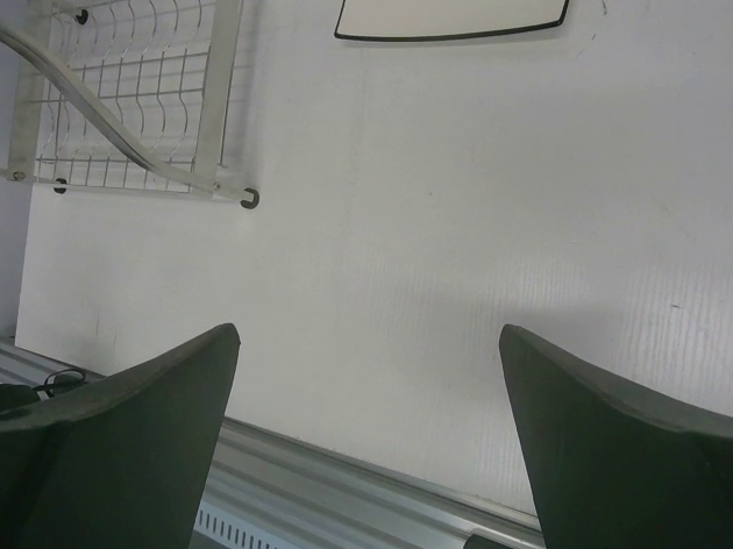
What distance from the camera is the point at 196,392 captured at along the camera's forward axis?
0.379ft

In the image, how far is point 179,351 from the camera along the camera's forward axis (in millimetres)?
114

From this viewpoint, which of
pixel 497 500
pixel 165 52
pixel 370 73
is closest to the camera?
pixel 497 500

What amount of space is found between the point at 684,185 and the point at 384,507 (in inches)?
14.48

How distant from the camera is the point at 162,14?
0.618 m

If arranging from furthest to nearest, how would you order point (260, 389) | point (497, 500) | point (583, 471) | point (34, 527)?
point (260, 389) → point (497, 500) → point (583, 471) → point (34, 527)

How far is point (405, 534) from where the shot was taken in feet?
1.340

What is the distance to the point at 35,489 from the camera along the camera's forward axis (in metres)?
0.062

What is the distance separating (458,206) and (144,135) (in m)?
0.456

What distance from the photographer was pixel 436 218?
41.4 cm

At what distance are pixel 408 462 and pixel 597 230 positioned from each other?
0.846 feet

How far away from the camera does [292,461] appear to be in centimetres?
46.9

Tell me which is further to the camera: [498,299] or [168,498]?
[498,299]

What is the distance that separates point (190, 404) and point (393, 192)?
1.147 ft

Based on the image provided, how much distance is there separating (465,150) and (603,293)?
16.7 cm

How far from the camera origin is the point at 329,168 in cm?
47.2

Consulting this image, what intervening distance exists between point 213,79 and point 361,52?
15.2 cm

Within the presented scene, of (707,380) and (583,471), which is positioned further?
(707,380)

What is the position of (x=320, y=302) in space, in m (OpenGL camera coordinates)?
(-0.047, -0.029, -0.467)

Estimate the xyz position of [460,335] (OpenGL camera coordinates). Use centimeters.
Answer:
(8.2, -5.4, -39.8)

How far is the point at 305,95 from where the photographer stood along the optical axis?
1.615 feet

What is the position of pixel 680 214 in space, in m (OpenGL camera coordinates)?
(0.229, 0.044, -0.328)
